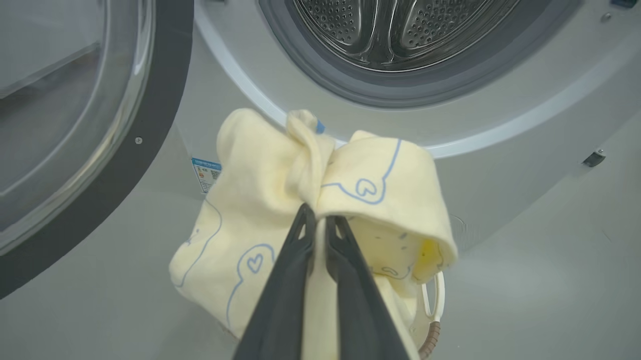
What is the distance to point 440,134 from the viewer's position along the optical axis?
327 mm

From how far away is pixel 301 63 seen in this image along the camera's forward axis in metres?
0.292

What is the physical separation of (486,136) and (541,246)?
0.444 metres

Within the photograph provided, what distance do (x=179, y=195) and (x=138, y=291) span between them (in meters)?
0.201

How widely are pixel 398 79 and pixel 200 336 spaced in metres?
0.462

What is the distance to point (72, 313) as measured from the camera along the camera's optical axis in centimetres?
36.3

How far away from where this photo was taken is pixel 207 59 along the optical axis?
0.295 metres

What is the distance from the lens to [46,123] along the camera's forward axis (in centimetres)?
16.4

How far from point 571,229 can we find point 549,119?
547 mm

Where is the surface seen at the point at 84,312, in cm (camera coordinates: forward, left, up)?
(36.7, 36.8, -21.8)

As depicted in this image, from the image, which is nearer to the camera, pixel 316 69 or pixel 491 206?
pixel 316 69

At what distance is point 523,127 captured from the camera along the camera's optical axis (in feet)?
0.931

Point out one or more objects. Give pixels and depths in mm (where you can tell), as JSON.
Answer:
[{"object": "washing machine door", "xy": [99, 125], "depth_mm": 191}, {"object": "pale yellow clothes", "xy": [280, 190]}]

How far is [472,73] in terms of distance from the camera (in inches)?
10.44

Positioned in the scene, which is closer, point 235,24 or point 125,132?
point 125,132

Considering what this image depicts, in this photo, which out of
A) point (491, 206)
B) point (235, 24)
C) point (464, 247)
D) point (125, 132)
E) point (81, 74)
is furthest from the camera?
point (464, 247)

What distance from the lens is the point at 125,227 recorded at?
472 millimetres

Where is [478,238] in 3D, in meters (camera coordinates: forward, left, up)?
(0.446, -0.294, -0.120)
